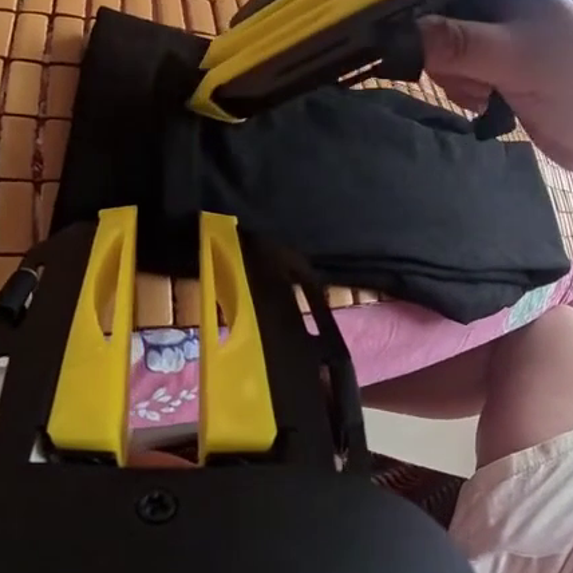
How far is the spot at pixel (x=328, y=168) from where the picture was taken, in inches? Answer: 10.9 in
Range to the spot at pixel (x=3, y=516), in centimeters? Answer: 4.1 cm
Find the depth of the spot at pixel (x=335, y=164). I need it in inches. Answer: 11.0 in
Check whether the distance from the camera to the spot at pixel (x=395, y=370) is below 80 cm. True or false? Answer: true
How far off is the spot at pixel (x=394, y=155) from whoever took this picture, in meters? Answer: 0.315 m
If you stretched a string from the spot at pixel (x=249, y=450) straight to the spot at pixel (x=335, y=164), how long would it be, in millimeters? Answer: 248 mm
